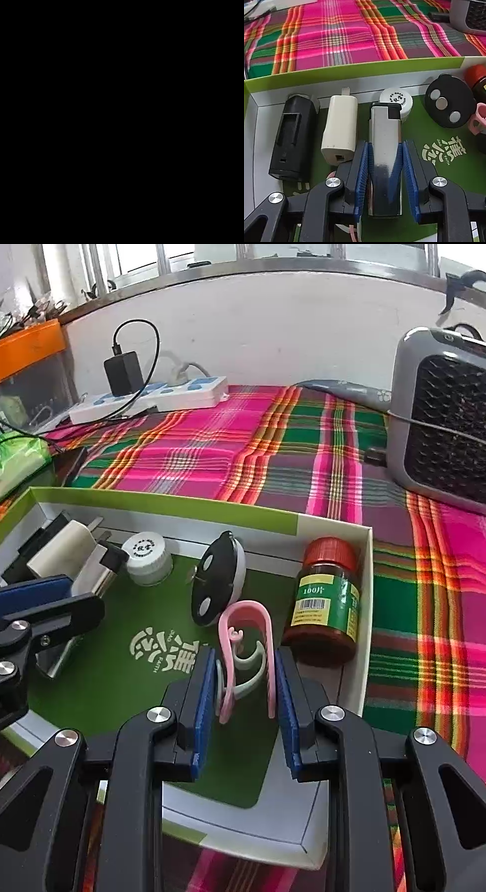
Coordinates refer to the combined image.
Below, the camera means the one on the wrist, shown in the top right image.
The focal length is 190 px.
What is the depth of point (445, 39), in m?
0.255
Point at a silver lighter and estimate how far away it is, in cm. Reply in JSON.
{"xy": [385, 142], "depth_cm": 11.9}
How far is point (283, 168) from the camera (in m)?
0.101
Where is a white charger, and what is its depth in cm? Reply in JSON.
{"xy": [339, 130], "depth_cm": 11.0}
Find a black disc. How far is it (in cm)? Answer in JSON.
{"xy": [448, 101], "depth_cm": 15.1}
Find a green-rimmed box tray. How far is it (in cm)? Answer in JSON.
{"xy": [353, 71], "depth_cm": 14.9}
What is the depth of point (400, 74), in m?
0.164
